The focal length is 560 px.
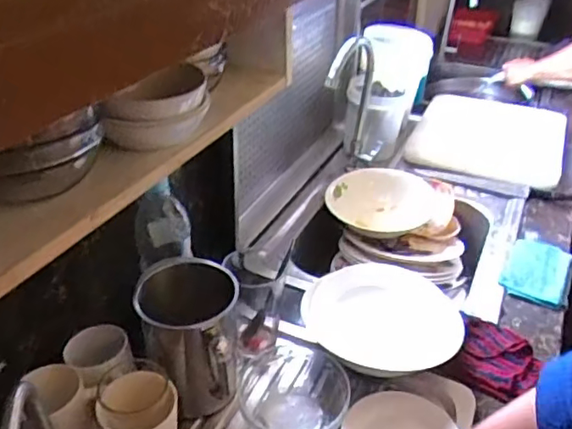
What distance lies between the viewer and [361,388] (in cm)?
75.6

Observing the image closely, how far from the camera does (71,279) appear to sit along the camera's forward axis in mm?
726

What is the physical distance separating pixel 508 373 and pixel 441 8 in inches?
62.28

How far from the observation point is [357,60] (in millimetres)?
1096

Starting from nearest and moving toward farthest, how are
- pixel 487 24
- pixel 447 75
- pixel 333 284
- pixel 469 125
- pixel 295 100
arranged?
pixel 333 284
pixel 295 100
pixel 469 125
pixel 447 75
pixel 487 24

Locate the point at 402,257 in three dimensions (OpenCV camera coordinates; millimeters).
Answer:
(213, 79, 1025)

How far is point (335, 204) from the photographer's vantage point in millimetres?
1112

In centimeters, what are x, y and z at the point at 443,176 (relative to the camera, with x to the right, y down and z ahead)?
(33.3, -8.0, 117.8)

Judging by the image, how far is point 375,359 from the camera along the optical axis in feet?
2.874

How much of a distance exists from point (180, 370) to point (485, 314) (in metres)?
0.490

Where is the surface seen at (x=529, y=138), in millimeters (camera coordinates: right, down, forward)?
(643, -201, 1472)

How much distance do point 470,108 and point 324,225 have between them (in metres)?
0.583

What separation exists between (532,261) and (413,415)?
1.281ft

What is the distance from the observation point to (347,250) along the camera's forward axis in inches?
43.53

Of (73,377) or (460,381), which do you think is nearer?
(73,377)

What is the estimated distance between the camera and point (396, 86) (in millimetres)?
1495

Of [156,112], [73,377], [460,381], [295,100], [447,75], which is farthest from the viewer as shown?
[447,75]

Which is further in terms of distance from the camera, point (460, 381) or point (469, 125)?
point (469, 125)

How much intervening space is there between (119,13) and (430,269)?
0.850 metres

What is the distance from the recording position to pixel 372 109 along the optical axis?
115.7cm

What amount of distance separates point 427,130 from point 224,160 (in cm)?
72.7

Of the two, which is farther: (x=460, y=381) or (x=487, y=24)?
(x=487, y=24)

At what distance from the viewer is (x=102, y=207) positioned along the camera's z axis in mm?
476
